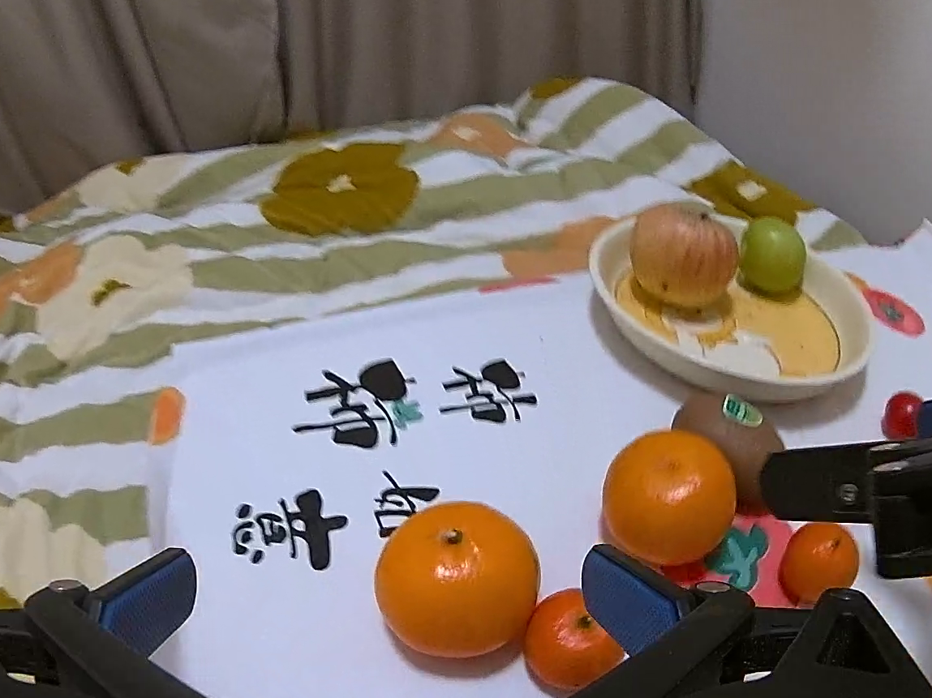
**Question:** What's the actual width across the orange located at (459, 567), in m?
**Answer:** I'd estimate 0.060 m.

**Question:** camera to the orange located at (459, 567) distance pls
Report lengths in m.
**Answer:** It's 0.203 m away.

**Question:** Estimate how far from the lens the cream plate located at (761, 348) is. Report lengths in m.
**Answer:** Maybe 0.328 m.

